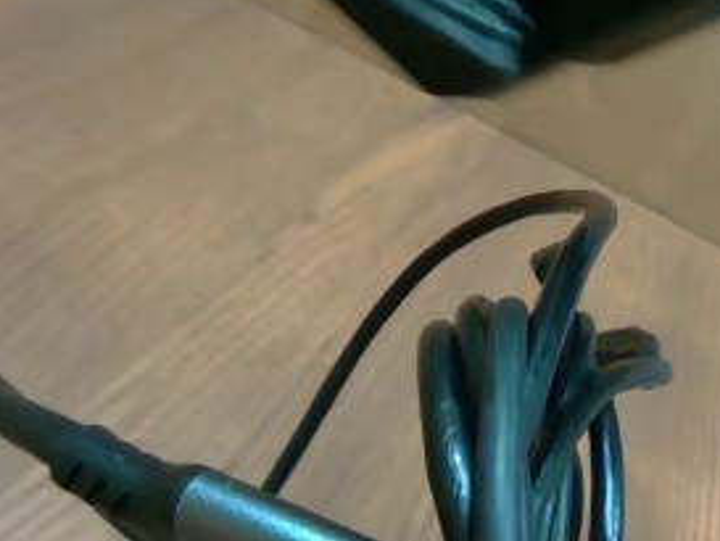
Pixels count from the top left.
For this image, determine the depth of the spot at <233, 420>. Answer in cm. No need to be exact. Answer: Approx. 46 centimetres.
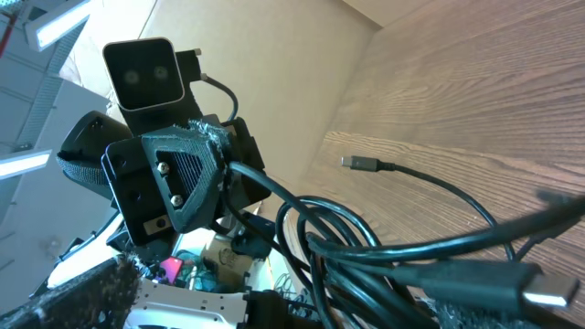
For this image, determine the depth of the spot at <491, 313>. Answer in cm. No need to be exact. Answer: Approx. 7 centimetres.
